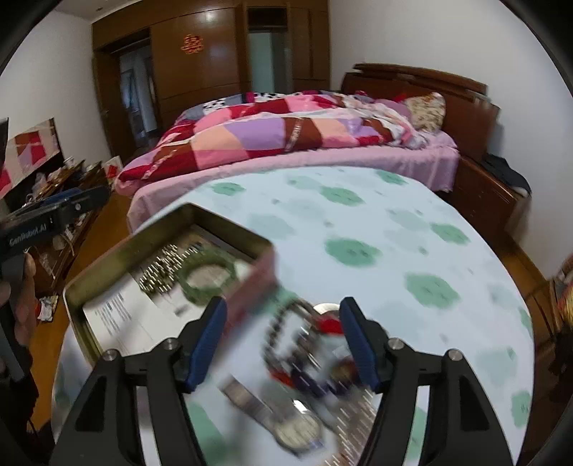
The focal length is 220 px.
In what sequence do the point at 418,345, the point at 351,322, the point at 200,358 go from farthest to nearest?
the point at 418,345 > the point at 351,322 > the point at 200,358

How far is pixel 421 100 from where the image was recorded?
113.3 centimetres

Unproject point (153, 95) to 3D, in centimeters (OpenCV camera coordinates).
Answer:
(-256.8, -302.6, 313.3)

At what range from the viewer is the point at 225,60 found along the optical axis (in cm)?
216.0

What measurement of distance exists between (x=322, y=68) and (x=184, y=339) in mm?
3714

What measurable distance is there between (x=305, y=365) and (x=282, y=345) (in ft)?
0.113

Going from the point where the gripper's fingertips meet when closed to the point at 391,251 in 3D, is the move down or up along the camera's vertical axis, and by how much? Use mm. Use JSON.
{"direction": "up", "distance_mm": 28}

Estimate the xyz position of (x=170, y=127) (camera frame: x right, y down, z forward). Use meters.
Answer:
(-1.592, -1.706, 2.570)

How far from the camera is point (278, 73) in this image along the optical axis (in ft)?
9.126

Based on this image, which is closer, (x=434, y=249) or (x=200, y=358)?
(x=200, y=358)

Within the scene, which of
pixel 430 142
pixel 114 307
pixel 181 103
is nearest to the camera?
pixel 114 307

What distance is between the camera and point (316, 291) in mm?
211

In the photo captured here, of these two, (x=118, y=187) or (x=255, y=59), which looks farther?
(x=255, y=59)

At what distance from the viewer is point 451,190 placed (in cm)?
113.7

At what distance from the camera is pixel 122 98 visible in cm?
235.2

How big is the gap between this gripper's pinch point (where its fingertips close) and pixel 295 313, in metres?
0.072

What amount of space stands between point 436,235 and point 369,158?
2.570ft

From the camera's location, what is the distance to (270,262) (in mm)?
194

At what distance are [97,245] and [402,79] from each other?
115.72 inches

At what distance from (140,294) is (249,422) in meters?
0.171

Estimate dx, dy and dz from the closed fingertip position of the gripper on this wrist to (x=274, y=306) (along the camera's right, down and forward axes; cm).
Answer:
(-0.6, 2.2, 7.2)

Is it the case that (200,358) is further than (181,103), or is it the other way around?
(181,103)

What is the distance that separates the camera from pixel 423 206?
30.0 cm

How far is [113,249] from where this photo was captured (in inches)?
7.44

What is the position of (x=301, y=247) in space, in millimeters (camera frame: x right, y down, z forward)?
(25, 4, 256)

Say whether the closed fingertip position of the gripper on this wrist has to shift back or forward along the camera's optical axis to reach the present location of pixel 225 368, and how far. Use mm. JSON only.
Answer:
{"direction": "forward", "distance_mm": 26}

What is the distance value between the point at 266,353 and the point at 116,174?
118.97 inches
